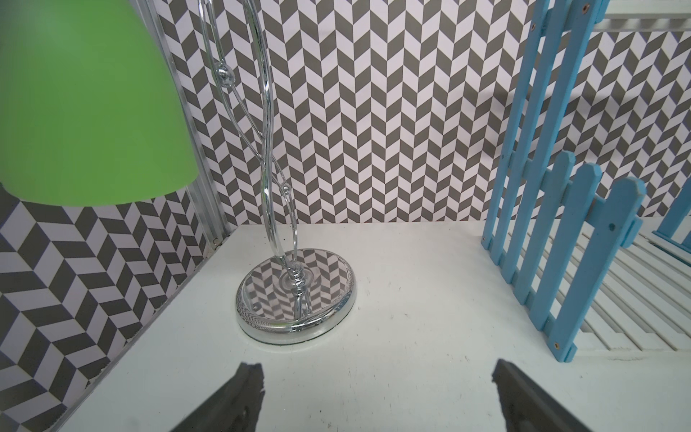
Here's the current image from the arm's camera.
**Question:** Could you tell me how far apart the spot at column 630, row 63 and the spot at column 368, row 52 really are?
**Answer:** From the spot at column 630, row 63 to the spot at column 368, row 52 it is 40.7 cm.

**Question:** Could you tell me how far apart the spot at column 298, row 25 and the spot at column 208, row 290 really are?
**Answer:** From the spot at column 298, row 25 to the spot at column 208, row 290 it is 37.9 cm.

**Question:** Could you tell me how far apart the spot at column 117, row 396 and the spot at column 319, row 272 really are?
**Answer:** From the spot at column 117, row 396 to the spot at column 319, row 272 it is 21.8 cm.

